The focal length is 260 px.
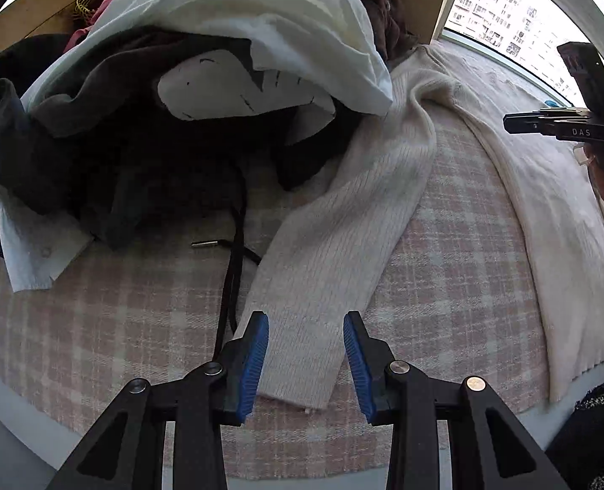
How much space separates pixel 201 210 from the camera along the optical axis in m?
0.175

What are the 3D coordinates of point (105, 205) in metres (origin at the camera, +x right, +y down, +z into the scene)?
(-0.118, -0.024, 0.122)

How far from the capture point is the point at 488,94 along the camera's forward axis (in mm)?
280

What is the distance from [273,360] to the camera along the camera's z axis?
0.140 meters

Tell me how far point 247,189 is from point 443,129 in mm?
214

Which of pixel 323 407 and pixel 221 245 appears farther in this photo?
pixel 221 245

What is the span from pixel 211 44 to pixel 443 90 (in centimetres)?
28.0

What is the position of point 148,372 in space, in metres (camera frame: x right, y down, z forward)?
(-0.100, 0.082, 0.131)

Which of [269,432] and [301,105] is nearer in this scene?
[269,432]

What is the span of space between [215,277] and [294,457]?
0.126 metres

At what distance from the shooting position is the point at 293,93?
129 millimetres

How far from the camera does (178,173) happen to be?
0.472ft

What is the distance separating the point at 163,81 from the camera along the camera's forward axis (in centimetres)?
9.7

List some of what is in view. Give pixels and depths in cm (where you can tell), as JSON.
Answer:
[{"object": "black cord", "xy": [232, 268]}, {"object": "round table", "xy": [310, 485]}, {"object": "pink-and-cream plaid cloth", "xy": [458, 268], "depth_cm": 17.1}]

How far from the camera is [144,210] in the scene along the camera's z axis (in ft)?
0.449

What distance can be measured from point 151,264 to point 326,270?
0.121 meters

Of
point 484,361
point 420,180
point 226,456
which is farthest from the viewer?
point 420,180

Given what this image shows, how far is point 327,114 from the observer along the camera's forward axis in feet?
0.509
